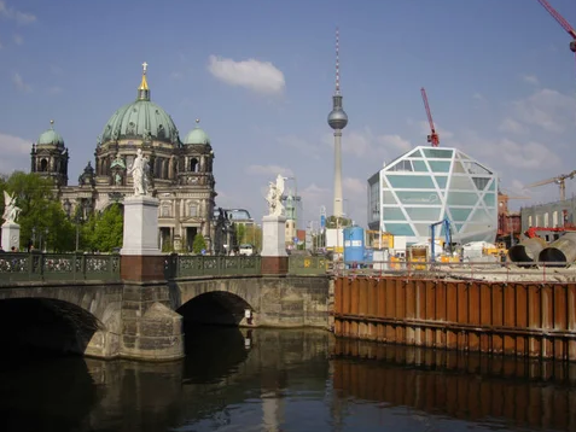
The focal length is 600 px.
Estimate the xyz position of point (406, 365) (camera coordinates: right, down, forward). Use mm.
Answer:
(5750, 7246, 28821)

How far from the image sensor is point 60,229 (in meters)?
75.9

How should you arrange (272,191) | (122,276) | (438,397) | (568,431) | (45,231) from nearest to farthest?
1. (568,431)
2. (438,397)
3. (122,276)
4. (272,191)
5. (45,231)

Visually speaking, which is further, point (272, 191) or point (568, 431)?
point (272, 191)

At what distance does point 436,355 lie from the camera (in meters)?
30.8

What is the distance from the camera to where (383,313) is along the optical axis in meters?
35.4

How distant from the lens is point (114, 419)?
20.3 m

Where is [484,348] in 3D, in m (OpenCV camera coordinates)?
(10.16, 6.83, 30.51)

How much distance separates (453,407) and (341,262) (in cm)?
1934

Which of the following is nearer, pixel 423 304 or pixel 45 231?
pixel 423 304

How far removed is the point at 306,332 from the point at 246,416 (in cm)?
1788

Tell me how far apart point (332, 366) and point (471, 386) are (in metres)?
7.14

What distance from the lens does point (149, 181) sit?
29.4 metres

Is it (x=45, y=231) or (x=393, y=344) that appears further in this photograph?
(x=45, y=231)

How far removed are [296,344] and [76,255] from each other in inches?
566

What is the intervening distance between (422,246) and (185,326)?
39016 millimetres

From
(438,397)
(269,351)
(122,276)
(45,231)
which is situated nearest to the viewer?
(438,397)

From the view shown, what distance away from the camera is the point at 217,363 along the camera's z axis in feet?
96.6

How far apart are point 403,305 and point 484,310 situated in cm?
498

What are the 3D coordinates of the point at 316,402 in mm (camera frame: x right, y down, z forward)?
(1114, 7152, 22837)

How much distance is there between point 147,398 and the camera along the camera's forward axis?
74.0 ft

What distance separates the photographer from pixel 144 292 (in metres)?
27.4

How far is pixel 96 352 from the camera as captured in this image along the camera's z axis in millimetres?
28368
